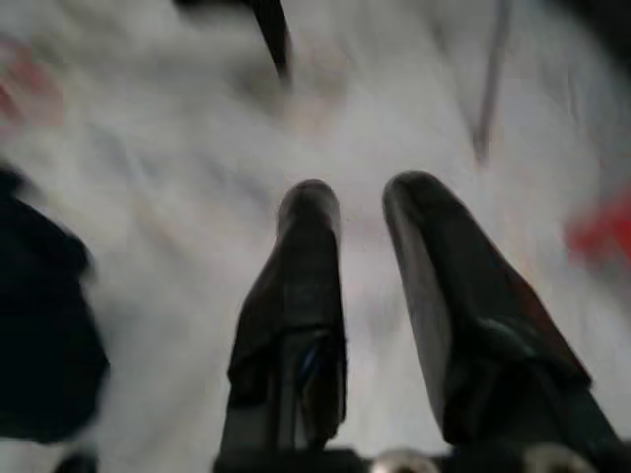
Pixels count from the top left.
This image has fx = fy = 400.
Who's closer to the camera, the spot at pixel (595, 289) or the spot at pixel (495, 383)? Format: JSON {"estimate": "spot at pixel (495, 383)"}
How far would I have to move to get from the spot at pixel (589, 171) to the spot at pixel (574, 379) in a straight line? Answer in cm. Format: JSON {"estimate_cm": 106.1}
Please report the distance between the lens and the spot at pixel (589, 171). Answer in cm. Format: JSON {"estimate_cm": 93.6}
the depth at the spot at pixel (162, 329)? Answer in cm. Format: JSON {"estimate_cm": 80.3}
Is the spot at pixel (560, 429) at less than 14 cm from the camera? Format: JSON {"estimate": true}
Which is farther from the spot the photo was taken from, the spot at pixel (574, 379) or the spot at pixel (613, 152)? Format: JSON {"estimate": "spot at pixel (613, 152)"}
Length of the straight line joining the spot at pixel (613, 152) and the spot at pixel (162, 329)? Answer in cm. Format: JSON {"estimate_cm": 111.6}
